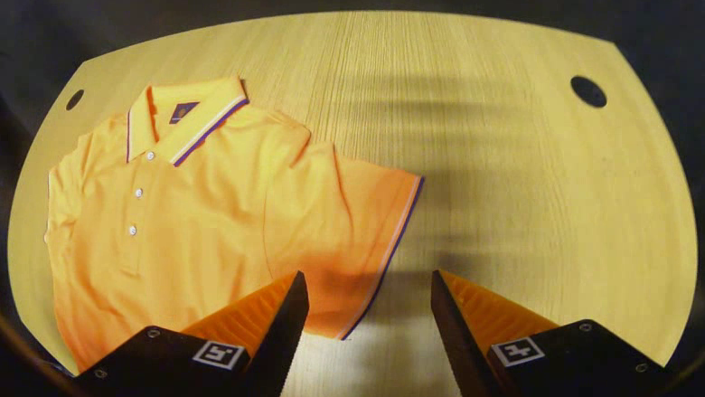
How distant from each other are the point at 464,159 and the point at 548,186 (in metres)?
0.076

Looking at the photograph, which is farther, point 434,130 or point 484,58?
point 484,58

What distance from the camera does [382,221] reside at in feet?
0.676

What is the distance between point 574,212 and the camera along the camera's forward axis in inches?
7.22

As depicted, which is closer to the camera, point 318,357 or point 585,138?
point 318,357

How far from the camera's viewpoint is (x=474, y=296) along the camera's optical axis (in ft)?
0.396

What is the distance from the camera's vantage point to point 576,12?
0.218 meters

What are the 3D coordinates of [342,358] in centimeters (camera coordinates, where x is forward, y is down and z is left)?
(17.3, 12.6, 0.8)

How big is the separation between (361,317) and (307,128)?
0.178 meters

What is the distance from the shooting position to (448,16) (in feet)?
0.960

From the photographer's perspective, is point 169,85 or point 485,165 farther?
point 169,85

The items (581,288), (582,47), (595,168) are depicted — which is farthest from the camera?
(582,47)

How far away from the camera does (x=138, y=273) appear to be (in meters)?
0.206

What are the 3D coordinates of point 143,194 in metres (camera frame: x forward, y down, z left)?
(0.235, 0.005, 0.207)

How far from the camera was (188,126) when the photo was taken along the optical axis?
255mm

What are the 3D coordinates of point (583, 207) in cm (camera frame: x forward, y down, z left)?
(18.4, 1.7, -18.7)

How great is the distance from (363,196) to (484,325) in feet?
0.454

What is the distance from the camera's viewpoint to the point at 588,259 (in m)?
0.167

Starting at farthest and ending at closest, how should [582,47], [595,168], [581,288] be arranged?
[582,47]
[595,168]
[581,288]

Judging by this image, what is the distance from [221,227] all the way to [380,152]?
0.145 meters

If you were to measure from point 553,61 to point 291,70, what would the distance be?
1.014ft

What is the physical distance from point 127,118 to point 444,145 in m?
0.367

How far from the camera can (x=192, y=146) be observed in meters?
0.251
